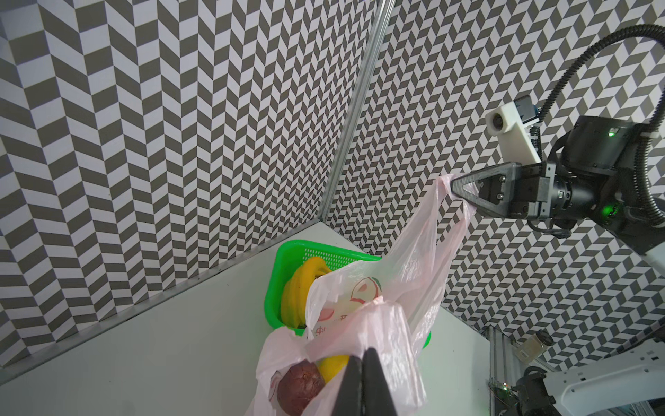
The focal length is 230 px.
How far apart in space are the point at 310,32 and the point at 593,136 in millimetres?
524

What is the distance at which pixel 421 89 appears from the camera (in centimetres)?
66.8

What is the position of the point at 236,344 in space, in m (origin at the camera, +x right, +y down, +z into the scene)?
(-0.244, 0.218, 0.464)

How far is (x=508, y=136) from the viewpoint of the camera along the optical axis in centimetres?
30.4

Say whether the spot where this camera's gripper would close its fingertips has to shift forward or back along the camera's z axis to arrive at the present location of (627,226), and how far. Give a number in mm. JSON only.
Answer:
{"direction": "forward", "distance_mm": 161}

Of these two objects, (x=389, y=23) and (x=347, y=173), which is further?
(x=347, y=173)

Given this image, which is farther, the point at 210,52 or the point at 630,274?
the point at 630,274

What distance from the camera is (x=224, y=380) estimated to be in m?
0.412

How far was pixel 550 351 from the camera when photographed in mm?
733

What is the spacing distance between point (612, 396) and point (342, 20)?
0.881m

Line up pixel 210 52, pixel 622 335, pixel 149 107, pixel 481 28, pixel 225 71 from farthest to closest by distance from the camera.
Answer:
pixel 622 335 > pixel 481 28 > pixel 225 71 > pixel 210 52 > pixel 149 107

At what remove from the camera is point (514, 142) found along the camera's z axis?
30.1 cm

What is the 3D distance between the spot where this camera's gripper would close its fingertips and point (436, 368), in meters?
0.602

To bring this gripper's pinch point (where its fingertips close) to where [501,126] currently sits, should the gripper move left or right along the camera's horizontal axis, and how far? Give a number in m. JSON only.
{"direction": "right", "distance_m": 0.185}

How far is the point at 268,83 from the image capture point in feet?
1.562

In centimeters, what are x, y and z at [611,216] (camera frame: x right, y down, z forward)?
(29.0, -1.5, 26.7)

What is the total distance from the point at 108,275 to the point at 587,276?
3.537 ft

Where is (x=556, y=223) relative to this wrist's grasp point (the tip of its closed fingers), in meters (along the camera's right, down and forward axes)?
(0.255, -0.059, 0.207)

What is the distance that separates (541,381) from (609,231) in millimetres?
350

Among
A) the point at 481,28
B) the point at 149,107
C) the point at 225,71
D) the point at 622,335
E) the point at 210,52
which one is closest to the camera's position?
the point at 149,107

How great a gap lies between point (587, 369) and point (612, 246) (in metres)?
0.344

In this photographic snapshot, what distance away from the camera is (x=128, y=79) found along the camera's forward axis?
0.309 metres

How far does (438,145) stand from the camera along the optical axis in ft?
2.272

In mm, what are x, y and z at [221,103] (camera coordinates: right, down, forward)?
(-247, -210, 420)

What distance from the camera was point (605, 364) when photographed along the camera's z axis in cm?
40.8

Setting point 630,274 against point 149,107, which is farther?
point 630,274

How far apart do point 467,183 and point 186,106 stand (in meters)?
0.445
